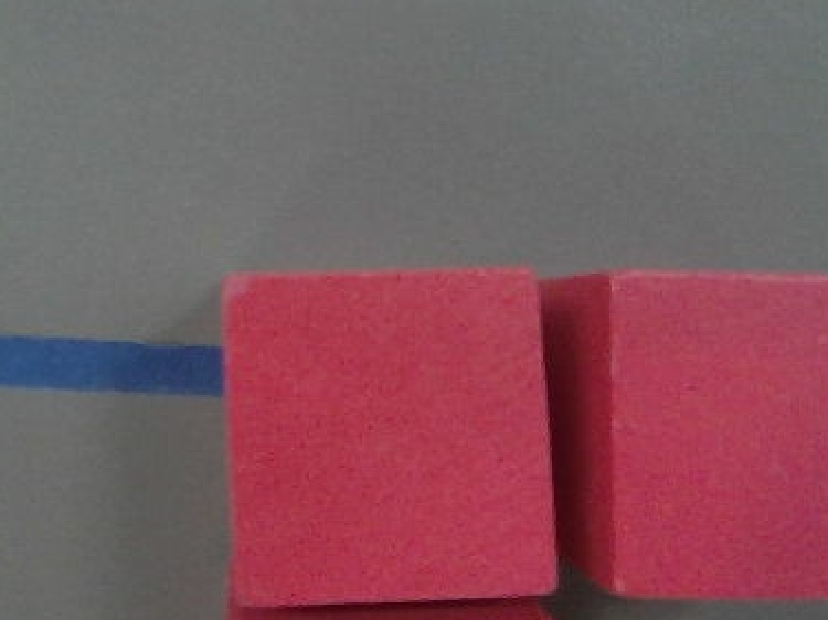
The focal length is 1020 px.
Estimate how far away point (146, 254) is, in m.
0.20
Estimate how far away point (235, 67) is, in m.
0.21
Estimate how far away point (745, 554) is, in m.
0.16
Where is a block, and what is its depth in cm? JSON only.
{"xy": [387, 391], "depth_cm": 15.5}
